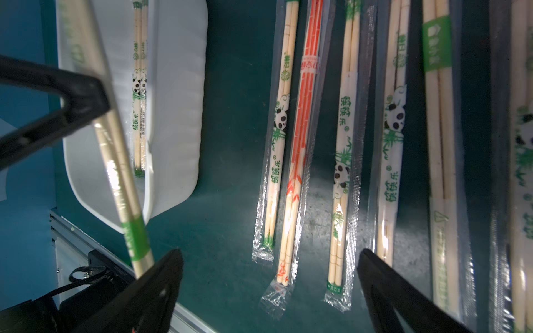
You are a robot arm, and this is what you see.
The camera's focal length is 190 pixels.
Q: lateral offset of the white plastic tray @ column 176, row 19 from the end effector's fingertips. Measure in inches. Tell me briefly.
Roughly 2.8 inches left.
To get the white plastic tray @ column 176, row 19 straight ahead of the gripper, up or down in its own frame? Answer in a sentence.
Go up.
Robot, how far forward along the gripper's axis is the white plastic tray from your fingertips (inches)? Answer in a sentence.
That'd be 4.4 inches.
